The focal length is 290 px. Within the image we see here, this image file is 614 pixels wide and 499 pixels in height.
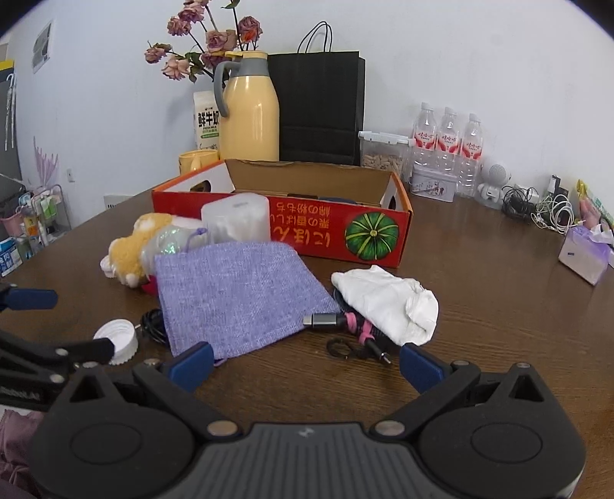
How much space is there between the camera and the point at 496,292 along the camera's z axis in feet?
0.955

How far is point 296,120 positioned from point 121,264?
558mm

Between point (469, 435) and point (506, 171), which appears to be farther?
point (506, 171)

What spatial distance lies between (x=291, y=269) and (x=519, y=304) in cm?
27.1

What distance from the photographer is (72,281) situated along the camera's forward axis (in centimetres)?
27.7

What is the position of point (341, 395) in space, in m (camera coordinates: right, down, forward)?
(0.023, 0.081, 0.184)

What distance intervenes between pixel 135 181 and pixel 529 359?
4.438 ft

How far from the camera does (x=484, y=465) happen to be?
1.51 inches

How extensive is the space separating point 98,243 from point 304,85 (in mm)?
563

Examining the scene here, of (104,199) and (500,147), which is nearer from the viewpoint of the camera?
(500,147)

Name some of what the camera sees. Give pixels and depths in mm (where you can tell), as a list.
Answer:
- purple cloth (238, 291): 230 mm
- black bag (318, 107): 591 mm
- red box (334, 230): 309 mm
- white rag (388, 299): 223 mm
- white tub (236, 220): 247 mm
- pink cable tie (366, 332)

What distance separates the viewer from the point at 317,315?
22.5cm

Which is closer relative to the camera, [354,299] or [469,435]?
[469,435]

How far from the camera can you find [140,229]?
0.896 feet

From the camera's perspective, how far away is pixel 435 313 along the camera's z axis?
21.6 centimetres

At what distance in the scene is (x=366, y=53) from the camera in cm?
56.3

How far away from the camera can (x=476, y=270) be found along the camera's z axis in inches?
13.05

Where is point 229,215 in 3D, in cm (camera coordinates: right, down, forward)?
(-6.9, -5.4, 24.3)
